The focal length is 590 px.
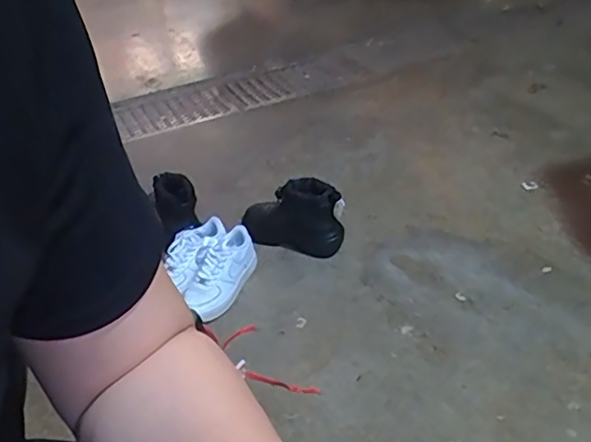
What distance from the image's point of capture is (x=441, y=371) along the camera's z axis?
116.0cm

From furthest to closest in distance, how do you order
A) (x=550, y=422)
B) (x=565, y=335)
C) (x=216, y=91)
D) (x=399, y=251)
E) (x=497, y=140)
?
(x=216, y=91) → (x=497, y=140) → (x=399, y=251) → (x=565, y=335) → (x=550, y=422)

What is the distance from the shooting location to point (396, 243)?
154.8cm

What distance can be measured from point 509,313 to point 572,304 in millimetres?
158

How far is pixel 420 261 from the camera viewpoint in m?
1.464

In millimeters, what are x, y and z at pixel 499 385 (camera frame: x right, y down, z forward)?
(395, 320, 1137)

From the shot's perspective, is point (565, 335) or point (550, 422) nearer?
point (550, 422)

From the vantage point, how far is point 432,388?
3.694ft

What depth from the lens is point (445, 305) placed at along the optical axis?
1.323m

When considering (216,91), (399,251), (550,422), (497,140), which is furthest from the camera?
(216,91)

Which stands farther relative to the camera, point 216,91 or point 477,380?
point 216,91

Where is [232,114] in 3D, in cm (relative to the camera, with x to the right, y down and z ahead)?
(-23.8, -40.4, 222.7)

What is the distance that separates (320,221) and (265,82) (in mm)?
1137

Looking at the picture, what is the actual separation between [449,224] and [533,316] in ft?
1.155

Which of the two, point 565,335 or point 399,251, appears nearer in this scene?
point 565,335

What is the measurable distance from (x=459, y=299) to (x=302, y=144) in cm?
83.8

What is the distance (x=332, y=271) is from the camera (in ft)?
4.636

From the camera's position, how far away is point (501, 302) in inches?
50.80

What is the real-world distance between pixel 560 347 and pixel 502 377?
15.6 centimetres

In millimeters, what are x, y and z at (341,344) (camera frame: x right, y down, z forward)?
(98, 262, 1242)

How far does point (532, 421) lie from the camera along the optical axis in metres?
1.073

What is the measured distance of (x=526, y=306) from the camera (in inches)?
50.88

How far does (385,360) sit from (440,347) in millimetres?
118
